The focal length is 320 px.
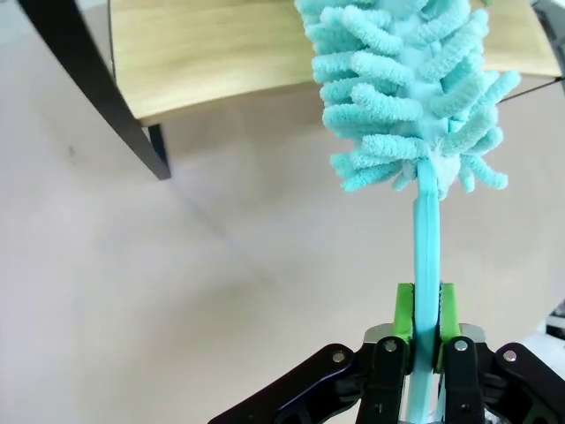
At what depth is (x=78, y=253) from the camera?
0.758ft

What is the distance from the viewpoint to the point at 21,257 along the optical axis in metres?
0.208

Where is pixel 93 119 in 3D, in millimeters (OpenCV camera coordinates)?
(-180, -100, 244)

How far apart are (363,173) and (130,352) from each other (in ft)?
0.797

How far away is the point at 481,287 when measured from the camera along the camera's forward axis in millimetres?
423

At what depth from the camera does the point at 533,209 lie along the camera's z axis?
0.469 m

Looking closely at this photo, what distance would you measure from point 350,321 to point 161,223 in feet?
0.741

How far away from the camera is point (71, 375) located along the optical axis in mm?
219

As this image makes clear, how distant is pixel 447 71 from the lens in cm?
10.2

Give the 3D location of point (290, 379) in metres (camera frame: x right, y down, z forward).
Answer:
(0.000, 0.049, 0.095)

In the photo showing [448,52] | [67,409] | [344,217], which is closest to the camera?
[448,52]

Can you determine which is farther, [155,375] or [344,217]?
[344,217]

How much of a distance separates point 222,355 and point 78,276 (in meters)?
0.149

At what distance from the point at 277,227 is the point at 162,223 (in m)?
0.110

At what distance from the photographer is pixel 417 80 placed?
10.6cm

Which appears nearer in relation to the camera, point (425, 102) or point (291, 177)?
point (425, 102)

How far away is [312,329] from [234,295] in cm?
9.4

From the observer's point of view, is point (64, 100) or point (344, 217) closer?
point (64, 100)

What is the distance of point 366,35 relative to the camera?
100 millimetres

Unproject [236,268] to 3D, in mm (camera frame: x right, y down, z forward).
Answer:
(-49, 37, 290)

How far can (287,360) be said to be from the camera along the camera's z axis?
0.306 meters

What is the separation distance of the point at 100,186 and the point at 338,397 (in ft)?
0.817

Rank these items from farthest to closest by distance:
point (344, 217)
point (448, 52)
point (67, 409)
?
point (344, 217)
point (67, 409)
point (448, 52)
